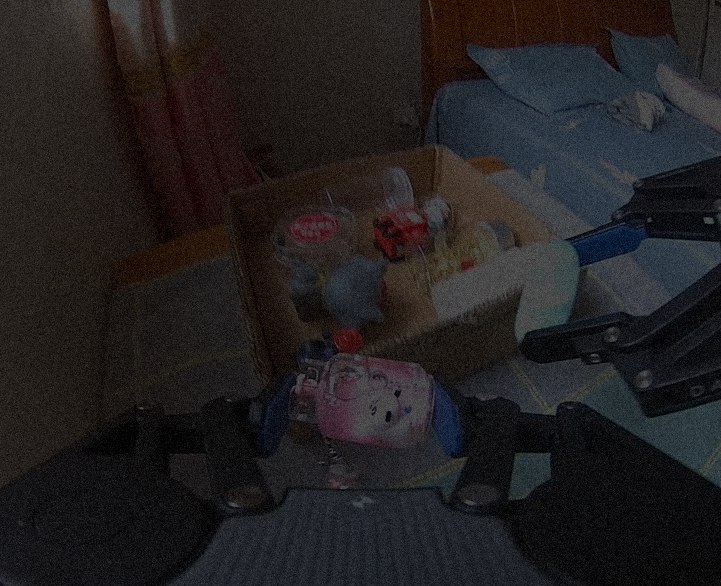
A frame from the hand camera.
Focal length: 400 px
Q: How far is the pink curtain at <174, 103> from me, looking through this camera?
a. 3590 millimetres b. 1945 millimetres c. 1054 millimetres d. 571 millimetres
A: d
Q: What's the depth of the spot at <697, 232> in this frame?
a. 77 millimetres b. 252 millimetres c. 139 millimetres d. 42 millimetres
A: c
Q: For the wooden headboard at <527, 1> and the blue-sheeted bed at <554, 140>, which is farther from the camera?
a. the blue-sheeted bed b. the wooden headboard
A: b
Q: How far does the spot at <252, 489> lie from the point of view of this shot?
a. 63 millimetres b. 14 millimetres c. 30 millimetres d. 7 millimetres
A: a
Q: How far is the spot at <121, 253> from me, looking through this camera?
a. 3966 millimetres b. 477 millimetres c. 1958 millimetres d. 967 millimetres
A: b
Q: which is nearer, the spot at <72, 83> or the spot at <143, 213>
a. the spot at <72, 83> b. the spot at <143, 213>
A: a
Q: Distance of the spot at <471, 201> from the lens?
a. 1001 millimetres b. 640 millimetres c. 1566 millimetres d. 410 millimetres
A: d
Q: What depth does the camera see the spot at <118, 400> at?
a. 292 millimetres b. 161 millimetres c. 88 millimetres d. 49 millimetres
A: a
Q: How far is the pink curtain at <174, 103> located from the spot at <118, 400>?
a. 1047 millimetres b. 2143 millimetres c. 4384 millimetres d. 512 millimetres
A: d
